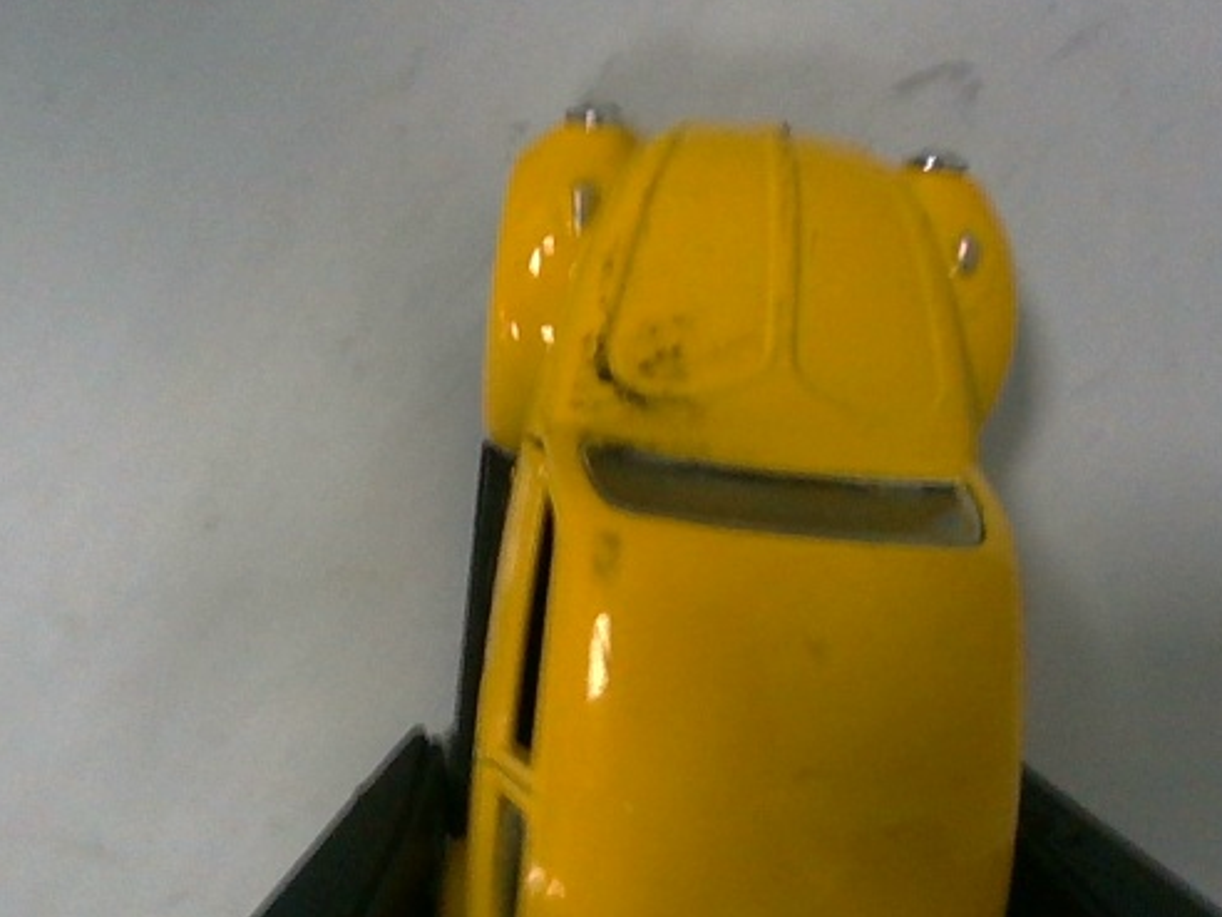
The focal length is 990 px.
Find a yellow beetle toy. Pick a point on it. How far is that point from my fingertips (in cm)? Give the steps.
Where the fingertips would meet: pixel (632, 756), depth ~ 10.0 cm
Yellow beetle toy: pixel (751, 620), depth ~ 7.1 cm
Ahead = object depth - fingertip depth = 7.1 - 10.0 = -2.9 cm
Right of the fingertips ~ 0.6 cm
Down from the fingertips ~ -1.6 cm
Distance = sqrt(ahead**2 + right**2 + down**2) = sqrt((-2.9)**2 + 0.6**2 + (-1.6)**2) = 3.4 cm
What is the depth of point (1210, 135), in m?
0.116
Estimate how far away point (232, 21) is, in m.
0.110
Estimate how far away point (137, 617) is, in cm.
10.9
